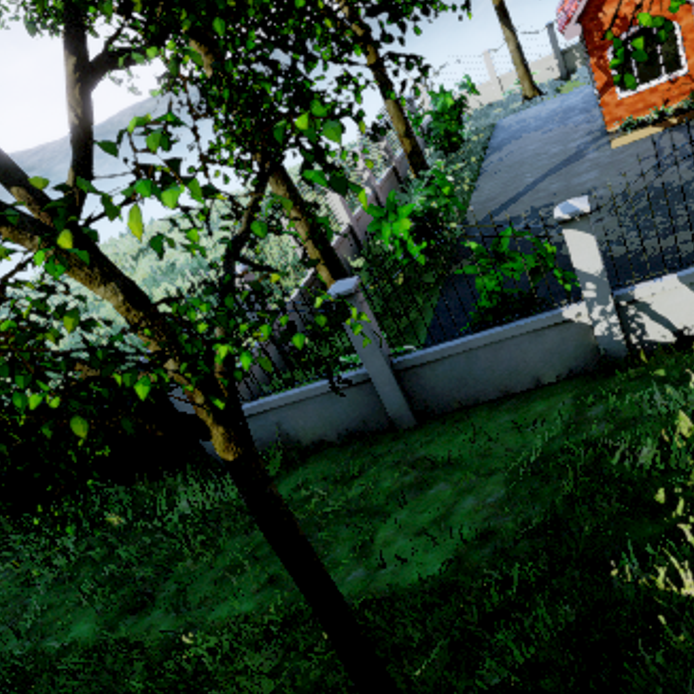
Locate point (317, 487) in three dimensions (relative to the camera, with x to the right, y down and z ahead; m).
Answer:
(-0.38, 2.07, 9.87)

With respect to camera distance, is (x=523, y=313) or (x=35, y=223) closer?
(x=35, y=223)

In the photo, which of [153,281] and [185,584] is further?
[153,281]

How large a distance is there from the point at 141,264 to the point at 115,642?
30.0 metres

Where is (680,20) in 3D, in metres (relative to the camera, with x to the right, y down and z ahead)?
(9.25, -8.93, 18.54)

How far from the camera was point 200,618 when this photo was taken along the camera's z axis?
27.5 feet

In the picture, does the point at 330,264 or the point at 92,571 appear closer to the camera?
the point at 92,571

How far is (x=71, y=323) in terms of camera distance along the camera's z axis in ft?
7.04

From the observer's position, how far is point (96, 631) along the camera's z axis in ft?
30.3

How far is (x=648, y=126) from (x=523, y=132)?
8.43m

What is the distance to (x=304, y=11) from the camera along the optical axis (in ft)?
13.9

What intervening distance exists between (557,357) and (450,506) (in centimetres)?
284

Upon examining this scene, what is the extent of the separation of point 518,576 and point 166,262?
2824 centimetres

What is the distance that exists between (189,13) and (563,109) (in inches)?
1057

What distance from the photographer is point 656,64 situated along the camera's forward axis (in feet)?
62.9

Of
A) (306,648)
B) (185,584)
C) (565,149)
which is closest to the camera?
(306,648)

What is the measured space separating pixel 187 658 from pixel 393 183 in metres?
19.9

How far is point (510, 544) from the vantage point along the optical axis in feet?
22.4

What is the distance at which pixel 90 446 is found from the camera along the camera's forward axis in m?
5.72

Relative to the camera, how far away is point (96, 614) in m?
9.62

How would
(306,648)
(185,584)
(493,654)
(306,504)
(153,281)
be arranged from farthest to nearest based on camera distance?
(153,281), (306,504), (185,584), (306,648), (493,654)

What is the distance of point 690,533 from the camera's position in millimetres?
5859

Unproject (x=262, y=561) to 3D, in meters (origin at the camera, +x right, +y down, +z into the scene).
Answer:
(-1.05, 2.82, 8.85)
